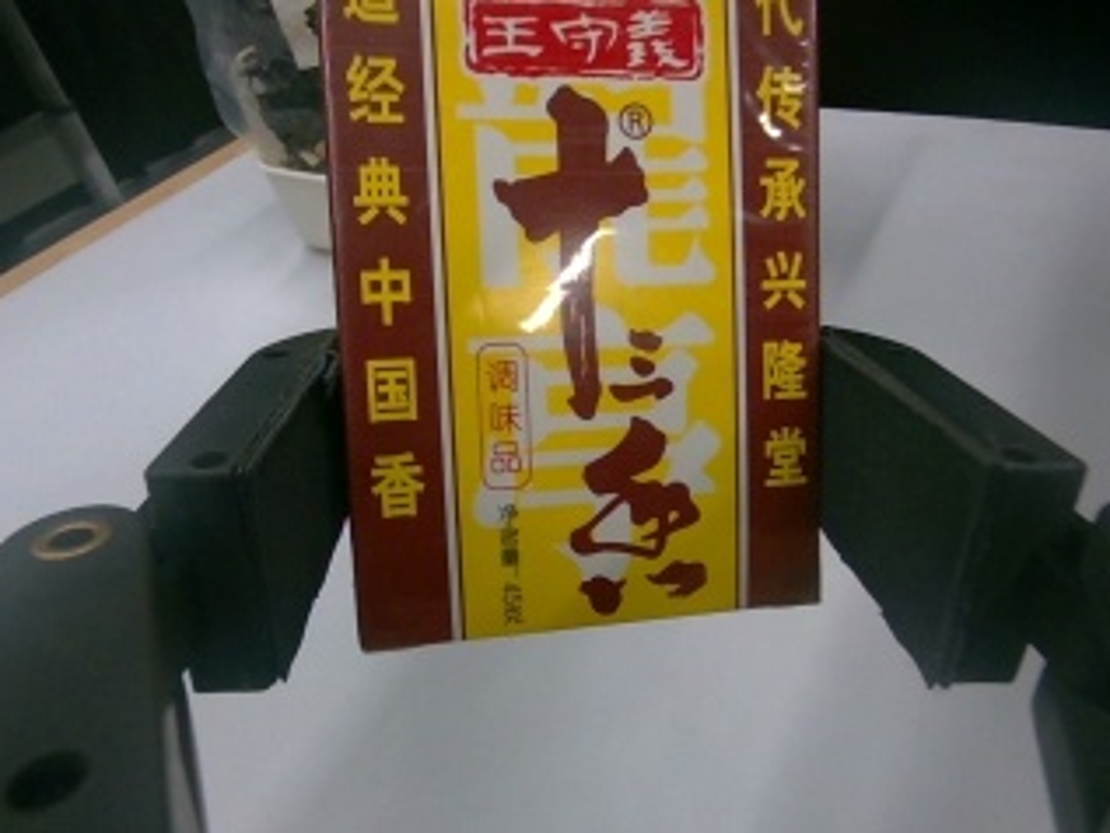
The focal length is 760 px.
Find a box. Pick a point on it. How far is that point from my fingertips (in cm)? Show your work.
Where the fingertips would meet: at (565, 387), depth ≈ 10.8 cm
Box: at (576, 190), depth ≈ 9.1 cm
Ahead = object depth − fingertip depth = 9.1 − 10.8 = -1.7 cm
Right of the fingertips ≈ 0.1 cm
Down from the fingertips ≈ -2.3 cm
Distance = √(ahead² + right² + down²) = √((-1.7)² + 0.1² + (-2.3)²) = 2.9 cm
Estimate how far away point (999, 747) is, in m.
0.175
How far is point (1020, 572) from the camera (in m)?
0.068
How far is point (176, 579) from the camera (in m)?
0.068
